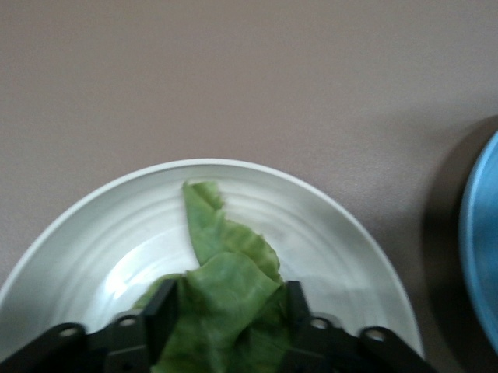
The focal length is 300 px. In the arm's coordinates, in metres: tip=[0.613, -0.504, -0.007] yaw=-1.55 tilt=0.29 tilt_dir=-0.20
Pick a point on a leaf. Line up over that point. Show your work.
Leaf: pixel (226, 272)
Going straight down, the gripper lands at: (232, 303)
Gap right in the image ≈ -0.002 m
Gap up in the image ≈ 0.019 m
Image right, in the arm's axes = (cos(yaw), sin(yaw)) = (cos(-1.55), sin(-1.55)) = (0.021, -1.000)
Image up, in the arm's axes = (-sin(yaw), cos(yaw)) = (1.000, 0.021)
Move = gap right · image right + gap up · image up = -0.002 · (0.021, -1.000) + 0.019 · (1.000, 0.021) = (0.019, 0.002) m
New position = tip + move = (0.613, -0.504) + (0.019, 0.002) = (0.632, -0.502) m
Distance to move = √(0.019² + 0.002²) = 0.019 m
Already lined up (within 0.02 m)? 0.019 < 0.02, so yes
